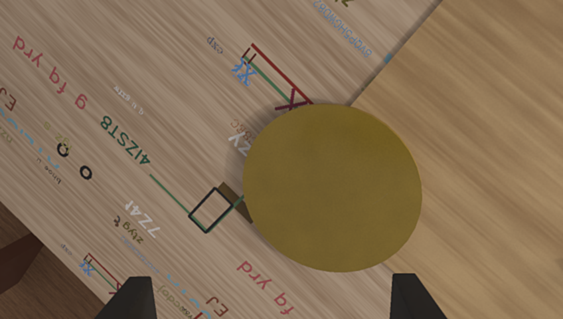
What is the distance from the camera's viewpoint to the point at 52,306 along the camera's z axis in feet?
5.151

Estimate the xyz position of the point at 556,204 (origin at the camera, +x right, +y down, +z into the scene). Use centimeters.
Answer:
(13.3, 2.2, 18.2)

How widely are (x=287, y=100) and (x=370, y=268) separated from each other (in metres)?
0.111

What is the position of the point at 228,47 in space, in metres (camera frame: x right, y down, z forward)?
(-0.030, -0.062, 0.208)

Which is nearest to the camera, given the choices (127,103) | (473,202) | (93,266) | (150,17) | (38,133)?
(473,202)

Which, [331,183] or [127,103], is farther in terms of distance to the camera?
[127,103]

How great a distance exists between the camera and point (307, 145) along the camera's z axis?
20.7 cm

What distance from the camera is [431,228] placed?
0.204 m

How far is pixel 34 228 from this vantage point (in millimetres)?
306

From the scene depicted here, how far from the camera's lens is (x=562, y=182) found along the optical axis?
178 mm

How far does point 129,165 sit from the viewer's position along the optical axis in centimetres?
25.6

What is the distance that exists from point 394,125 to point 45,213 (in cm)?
27.1

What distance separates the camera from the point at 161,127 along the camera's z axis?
238 millimetres

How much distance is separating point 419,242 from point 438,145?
0.057 metres

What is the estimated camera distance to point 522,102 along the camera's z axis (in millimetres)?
173

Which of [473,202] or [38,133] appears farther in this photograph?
[38,133]

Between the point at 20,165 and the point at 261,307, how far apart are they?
212 mm
